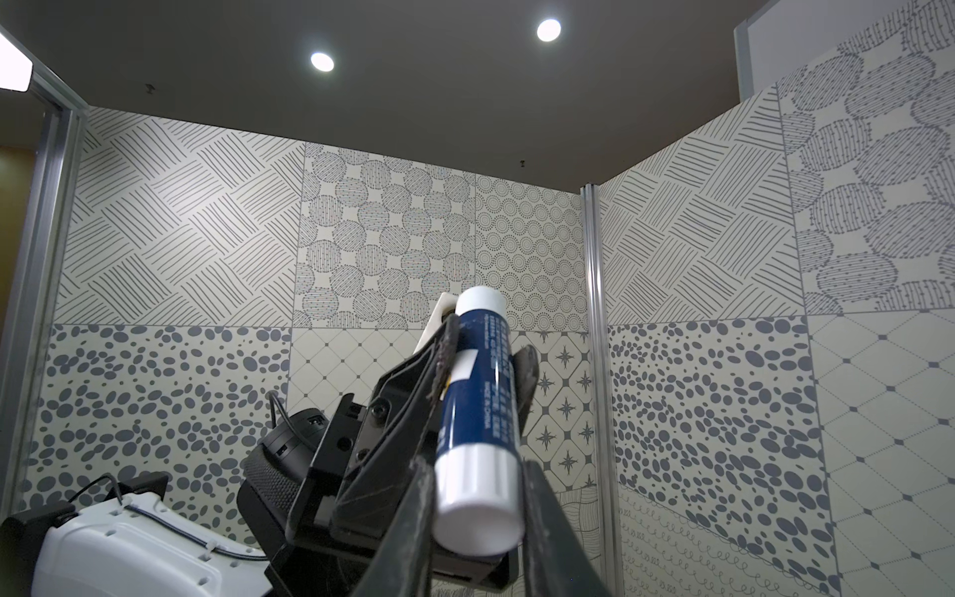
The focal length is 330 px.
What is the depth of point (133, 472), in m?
0.50
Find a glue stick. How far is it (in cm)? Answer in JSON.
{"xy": [478, 393], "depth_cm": 9.9}
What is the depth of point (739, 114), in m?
0.55
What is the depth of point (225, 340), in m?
0.56
